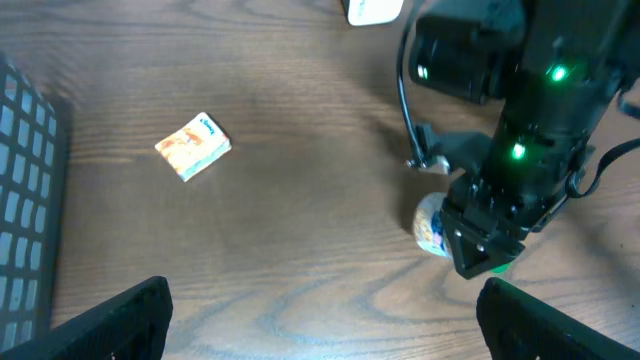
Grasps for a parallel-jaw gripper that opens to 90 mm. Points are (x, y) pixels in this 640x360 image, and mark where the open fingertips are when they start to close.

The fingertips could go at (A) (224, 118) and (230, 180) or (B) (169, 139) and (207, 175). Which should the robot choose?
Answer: B

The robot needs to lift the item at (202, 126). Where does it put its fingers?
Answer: [[184, 122], [219, 174]]

